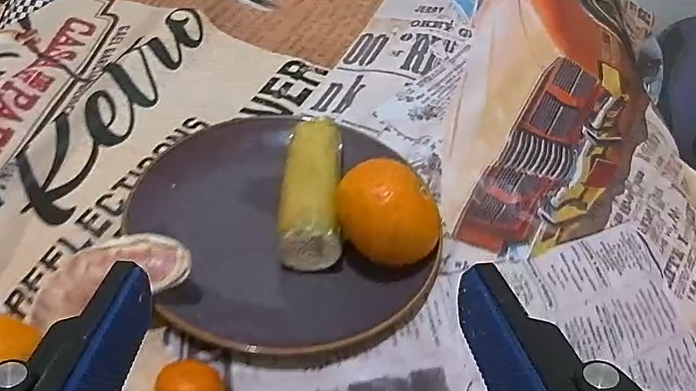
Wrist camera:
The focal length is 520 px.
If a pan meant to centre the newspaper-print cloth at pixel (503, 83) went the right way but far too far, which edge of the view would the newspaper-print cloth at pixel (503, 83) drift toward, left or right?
Left

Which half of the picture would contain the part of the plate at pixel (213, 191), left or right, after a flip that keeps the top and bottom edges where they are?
Right

